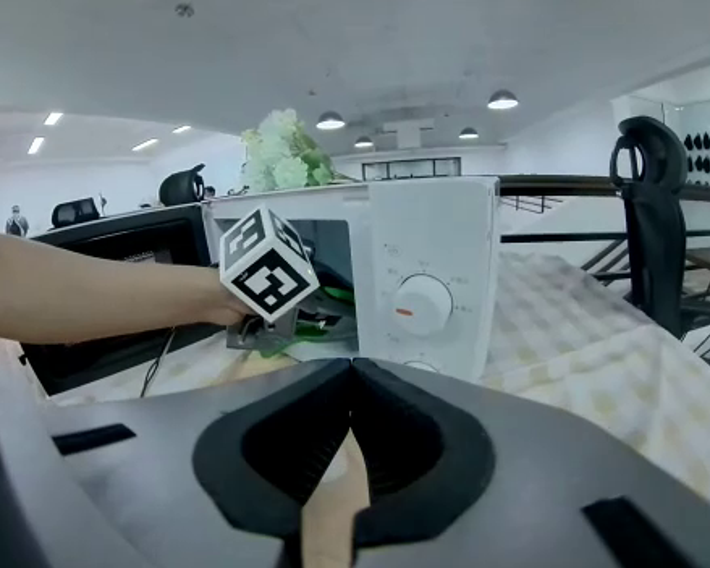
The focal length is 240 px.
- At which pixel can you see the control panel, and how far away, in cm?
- [424, 300], 16 cm
